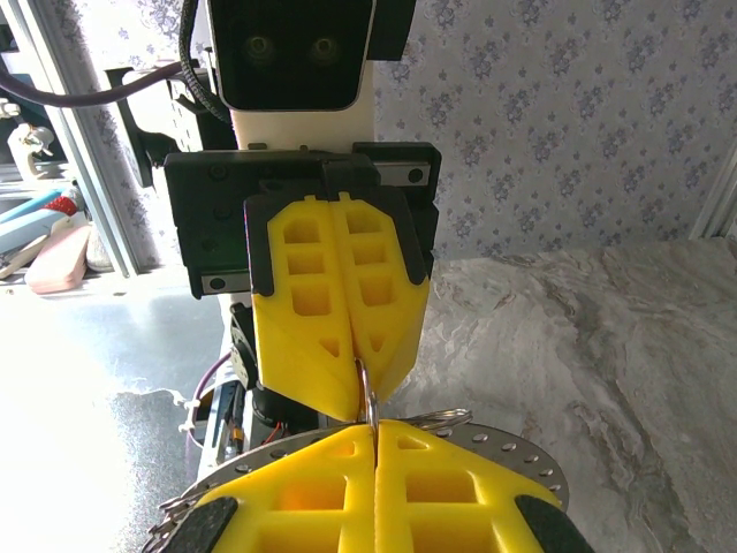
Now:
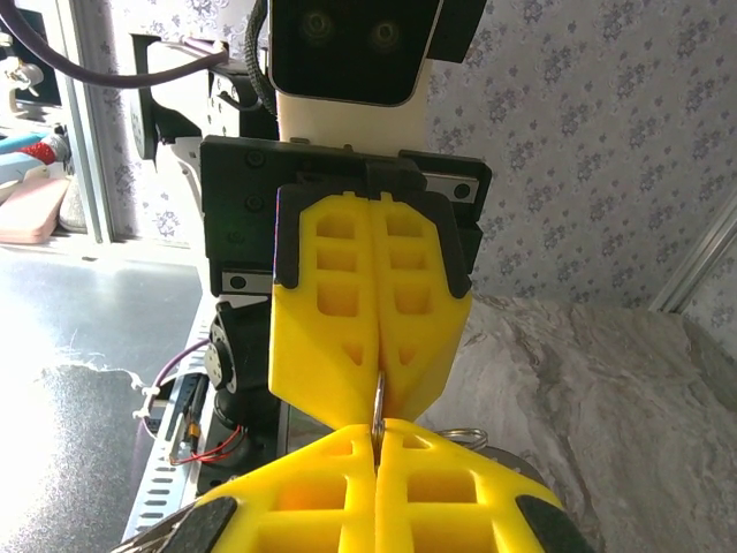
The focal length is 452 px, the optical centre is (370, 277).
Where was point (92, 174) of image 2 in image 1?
[106, 214]
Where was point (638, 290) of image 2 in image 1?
[673, 221]
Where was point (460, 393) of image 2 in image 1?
[495, 356]
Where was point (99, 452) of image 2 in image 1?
[153, 467]
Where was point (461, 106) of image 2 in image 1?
[443, 70]
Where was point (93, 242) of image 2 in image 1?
[122, 278]
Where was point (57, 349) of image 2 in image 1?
[102, 380]
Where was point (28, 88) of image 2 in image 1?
[42, 149]
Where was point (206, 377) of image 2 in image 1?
[240, 382]
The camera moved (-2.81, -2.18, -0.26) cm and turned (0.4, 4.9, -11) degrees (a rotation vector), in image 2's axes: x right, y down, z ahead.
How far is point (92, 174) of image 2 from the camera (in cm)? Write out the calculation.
In image 1: (106, 214)
Lens distortion: small
Corrected for the turn = (106, 214) rotated by (-0.4, -4.9, 11) degrees = (70, 158)
Shift in x = 70 - 92 = -22 px
Pixels from centre = 70 - 370 = -300 px
Depth = (focal length * move right - pixels from centre * move ahead) / shift = (452 * (-2.81) - (-300) * (-0.26)) / (-22) = (-1270.12 - 78) / (-22) = -1348.12 / (-22) = 61.3 cm
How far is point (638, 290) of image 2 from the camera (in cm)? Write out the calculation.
In image 1: (673, 221)
Lens distortion: small
Corrected for the turn = (673, 221) rotated by (-0.4, -4.9, 11) degrees = (624, 279)
Shift in x = 624 - 638 = -14 px
Pixels from centre = 624 - 370 = 254 px
Depth = (focal length * move right - pixels from centre * move ahead) / shift = (452 * (-2.81) - 254 * (-0.26)) / (-14) = (-1270.12 - (-66.04)) / (-14) = -1204.08 / (-14) = 86.0 cm
